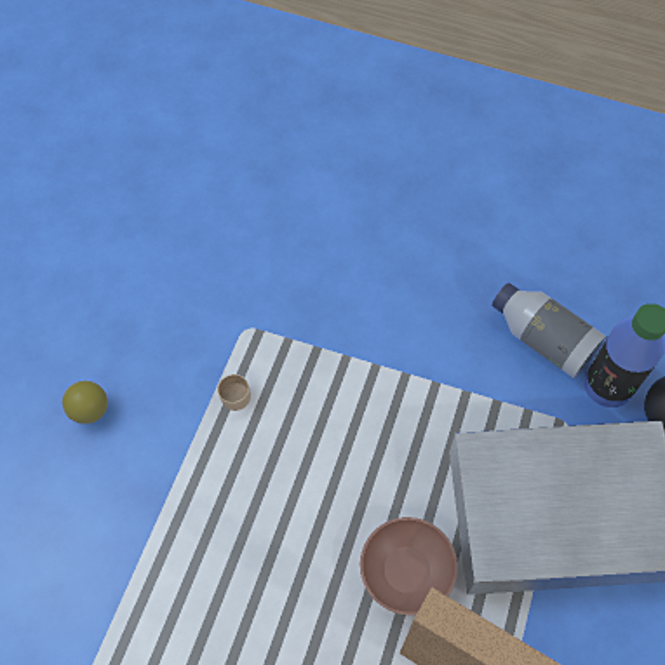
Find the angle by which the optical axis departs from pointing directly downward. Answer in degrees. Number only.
29

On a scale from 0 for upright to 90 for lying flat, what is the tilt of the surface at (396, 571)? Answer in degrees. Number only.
90

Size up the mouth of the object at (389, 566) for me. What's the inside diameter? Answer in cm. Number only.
8.2

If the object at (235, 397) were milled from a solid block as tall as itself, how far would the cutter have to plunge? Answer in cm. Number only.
1.7

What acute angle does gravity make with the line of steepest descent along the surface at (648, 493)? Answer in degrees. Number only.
90

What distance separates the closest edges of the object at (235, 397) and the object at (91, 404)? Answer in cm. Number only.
10.8

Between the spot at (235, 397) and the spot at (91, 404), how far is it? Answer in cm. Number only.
13.9

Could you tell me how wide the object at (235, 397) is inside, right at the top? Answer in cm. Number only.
2.9

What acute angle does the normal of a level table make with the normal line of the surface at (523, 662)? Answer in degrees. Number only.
0

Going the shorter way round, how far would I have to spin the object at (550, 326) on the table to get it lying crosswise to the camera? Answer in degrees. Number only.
42

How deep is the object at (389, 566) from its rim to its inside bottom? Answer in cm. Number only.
2.0

